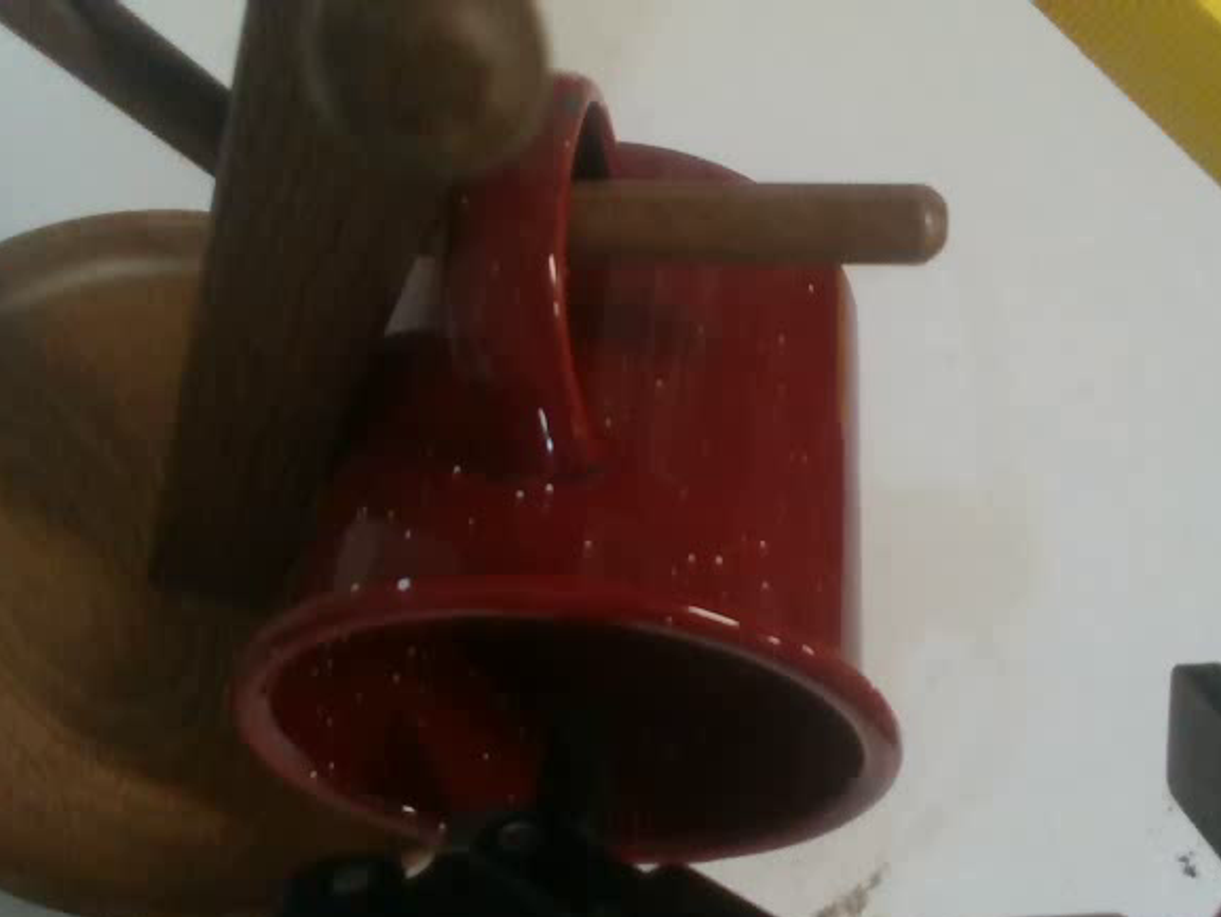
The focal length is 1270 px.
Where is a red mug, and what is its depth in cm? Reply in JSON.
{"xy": [586, 539], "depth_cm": 15.8}
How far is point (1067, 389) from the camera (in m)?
0.375
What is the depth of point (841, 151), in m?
0.379
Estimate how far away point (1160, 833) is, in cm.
32.5
